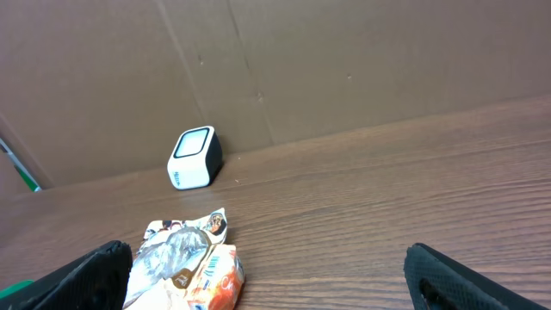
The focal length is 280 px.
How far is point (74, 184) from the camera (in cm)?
83.2
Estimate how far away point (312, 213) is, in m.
0.402
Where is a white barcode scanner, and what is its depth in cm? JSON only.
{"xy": [194, 166], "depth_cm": 55.6}
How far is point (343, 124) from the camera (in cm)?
61.4
